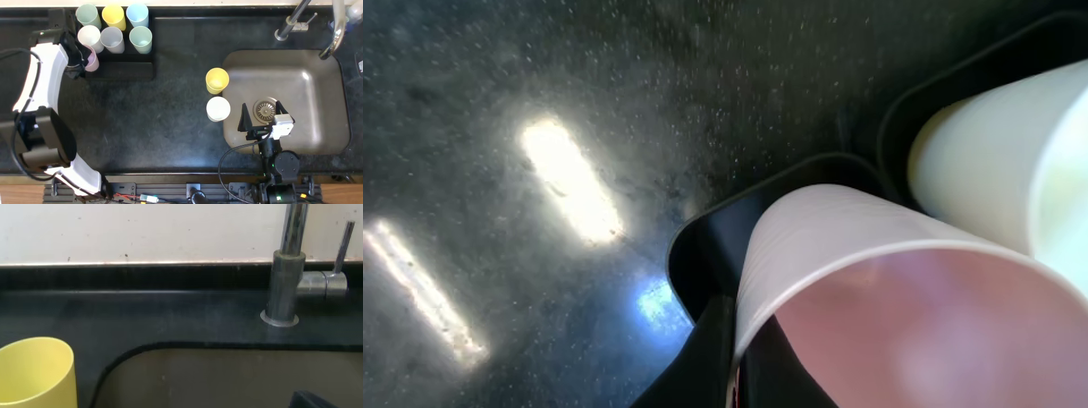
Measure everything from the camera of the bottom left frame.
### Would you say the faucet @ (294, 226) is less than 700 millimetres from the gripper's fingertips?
yes

